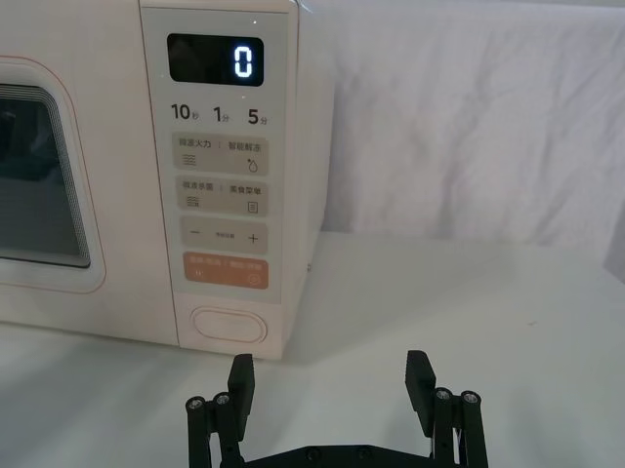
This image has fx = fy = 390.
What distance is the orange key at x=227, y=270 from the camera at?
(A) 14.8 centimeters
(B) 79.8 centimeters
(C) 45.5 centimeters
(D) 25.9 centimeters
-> (D) 25.9 centimeters
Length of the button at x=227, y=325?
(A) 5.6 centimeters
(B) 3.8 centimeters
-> (A) 5.6 centimeters
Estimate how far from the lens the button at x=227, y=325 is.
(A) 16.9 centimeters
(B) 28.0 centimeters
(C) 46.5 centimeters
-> (B) 28.0 centimeters
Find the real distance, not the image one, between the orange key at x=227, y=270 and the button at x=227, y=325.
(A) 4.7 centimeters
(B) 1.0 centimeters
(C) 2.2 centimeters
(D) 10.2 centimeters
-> (A) 4.7 centimeters
